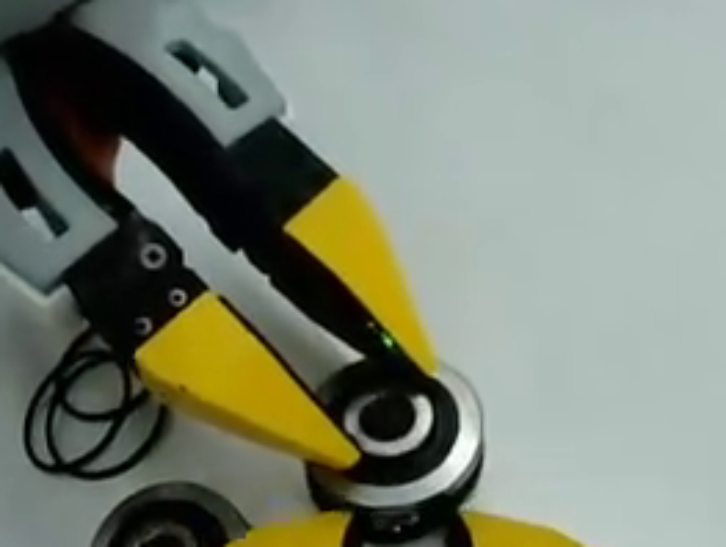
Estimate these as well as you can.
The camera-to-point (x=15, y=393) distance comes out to seventeen centimetres.
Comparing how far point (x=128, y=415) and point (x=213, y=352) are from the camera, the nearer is point (x=213, y=352).
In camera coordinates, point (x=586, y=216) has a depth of nineteen centimetres.
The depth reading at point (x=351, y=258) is thirteen centimetres.
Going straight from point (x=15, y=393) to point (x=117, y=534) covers nine centimetres.
